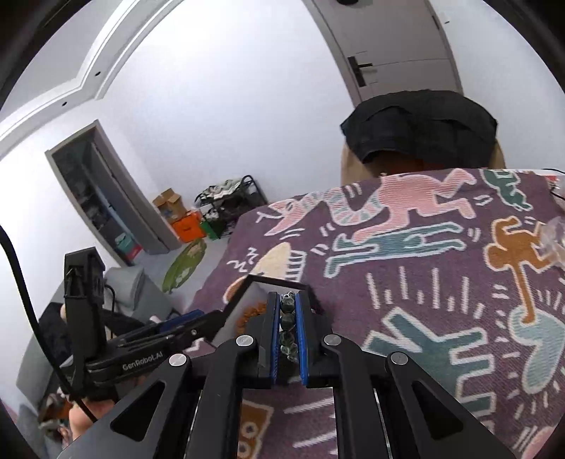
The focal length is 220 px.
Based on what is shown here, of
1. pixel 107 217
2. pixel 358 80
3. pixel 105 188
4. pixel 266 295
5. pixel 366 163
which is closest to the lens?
pixel 266 295

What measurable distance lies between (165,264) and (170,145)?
145.0cm

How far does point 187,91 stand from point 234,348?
2.08 m

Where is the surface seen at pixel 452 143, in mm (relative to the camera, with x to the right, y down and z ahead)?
(425, -255, 391)

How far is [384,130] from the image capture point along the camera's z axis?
0.48 m

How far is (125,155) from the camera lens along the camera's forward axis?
78.83 inches

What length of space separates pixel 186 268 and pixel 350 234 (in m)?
2.11

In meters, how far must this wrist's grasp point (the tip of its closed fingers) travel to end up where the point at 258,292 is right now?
0.19

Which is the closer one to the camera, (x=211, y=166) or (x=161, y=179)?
(x=211, y=166)

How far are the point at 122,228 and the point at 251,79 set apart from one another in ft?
10.04

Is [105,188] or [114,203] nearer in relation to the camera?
[105,188]

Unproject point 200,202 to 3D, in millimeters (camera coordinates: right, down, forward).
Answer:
(-829, -390, 1966)

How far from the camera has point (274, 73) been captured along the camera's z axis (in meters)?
1.23

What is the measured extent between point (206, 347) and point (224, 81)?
5.934 ft

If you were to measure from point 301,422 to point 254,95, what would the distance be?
1807 millimetres

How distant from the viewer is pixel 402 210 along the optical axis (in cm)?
35.2

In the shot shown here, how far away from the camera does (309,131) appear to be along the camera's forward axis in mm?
1501

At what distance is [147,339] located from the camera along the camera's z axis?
139mm

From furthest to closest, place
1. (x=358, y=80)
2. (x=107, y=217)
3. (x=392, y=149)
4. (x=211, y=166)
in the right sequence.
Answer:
1. (x=107, y=217)
2. (x=211, y=166)
3. (x=358, y=80)
4. (x=392, y=149)

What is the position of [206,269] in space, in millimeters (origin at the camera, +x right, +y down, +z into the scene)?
(-737, 248, 1918)

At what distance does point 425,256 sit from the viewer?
263mm

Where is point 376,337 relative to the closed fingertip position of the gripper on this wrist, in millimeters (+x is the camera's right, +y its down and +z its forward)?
(103, 71, 88)

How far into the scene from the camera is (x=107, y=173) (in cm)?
189.1

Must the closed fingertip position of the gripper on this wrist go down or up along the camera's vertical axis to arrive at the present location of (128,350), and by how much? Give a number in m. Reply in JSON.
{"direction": "down", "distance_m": 0.044}

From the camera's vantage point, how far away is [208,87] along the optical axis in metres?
1.37

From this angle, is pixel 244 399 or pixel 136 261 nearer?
pixel 244 399

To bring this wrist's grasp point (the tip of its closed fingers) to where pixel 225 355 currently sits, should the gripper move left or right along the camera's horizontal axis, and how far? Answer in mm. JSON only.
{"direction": "left", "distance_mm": 23}
